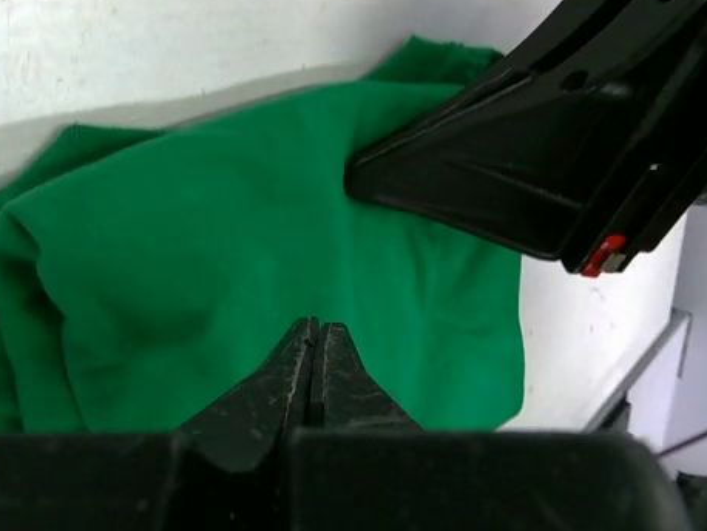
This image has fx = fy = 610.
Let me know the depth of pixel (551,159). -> 207 mm
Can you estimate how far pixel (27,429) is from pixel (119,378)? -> 24 mm
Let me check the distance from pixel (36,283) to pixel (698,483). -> 521 mm
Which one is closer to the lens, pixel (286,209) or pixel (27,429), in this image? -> pixel (27,429)
